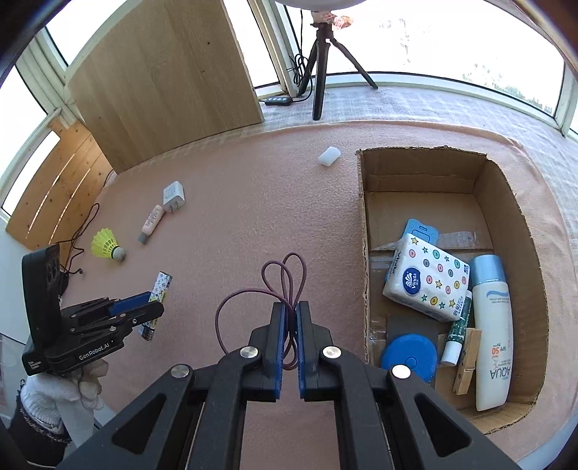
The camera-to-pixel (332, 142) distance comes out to 12.3 in.
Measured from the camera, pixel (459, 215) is 7.9 in away.
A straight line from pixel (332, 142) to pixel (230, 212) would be 7.4 in long.
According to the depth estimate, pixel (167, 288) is 8.6 in from the camera.
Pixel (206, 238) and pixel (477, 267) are 12.7 in apart.
